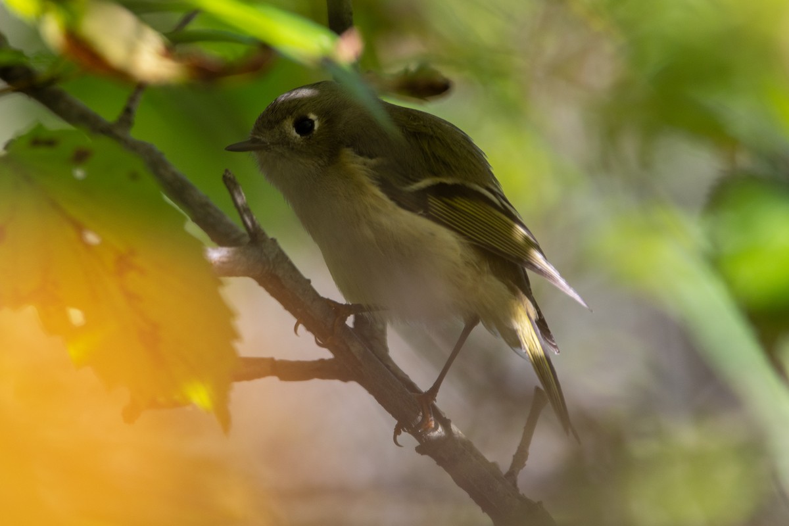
- How far away from the viewer does pixel (239, 102) sit? In millimetres, please. Answer in a sentence.
- That's 168 millimeters.
- How far away from the viewer does the thin twig at (289, 369) sit? In millimetres, please. Answer in a sentence.
- That's 192 millimeters.
- How far away from the viewer does the small olive green bird at (409, 220) sit? In millimetres, please. Answer in a sentence.
- That's 233 millimeters.
- How far away from the viewer does pixel (197, 367) sit? In millimetres, please. Answer in a sentence.
- That's 129 millimeters.
- How far away from the viewer does pixel (395, 19) sit? In millimetres, please. Answer in a sentence.
- That's 202 millimeters.
- How far away from the viewer does pixel (507, 291) sit? In millimetres, please. Answer in a sentence.
- That's 242 millimeters.
